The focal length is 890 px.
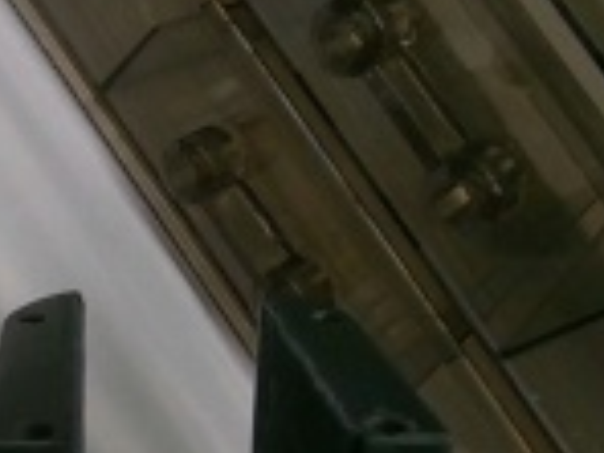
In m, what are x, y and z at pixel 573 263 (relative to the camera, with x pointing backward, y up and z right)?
(-0.126, -0.005, 0.034)

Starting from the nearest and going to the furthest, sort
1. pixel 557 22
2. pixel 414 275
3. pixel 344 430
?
pixel 344 430 < pixel 557 22 < pixel 414 275

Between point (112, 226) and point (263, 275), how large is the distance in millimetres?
27

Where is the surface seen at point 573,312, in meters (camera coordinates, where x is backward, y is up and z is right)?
(-0.128, -0.012, 0.035)

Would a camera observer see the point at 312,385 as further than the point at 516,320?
No

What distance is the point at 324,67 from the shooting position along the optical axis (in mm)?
132

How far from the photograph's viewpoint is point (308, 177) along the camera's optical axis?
0.140m

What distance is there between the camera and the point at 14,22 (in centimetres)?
15.5

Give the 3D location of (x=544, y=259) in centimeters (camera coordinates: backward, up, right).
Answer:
(-12.7, -0.5, 3.1)

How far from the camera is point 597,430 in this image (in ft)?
0.434

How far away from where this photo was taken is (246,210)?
0.478 ft

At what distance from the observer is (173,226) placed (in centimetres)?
15.5

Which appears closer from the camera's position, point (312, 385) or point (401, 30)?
point (312, 385)

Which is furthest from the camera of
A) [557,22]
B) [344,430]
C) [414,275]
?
[414,275]

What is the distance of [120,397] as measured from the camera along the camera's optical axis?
134 mm

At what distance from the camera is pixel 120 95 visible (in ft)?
0.498

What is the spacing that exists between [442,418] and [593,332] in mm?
27

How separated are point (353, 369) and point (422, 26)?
5.6 cm

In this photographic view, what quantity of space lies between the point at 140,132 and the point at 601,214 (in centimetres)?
7.2

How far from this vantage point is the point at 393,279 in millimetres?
138
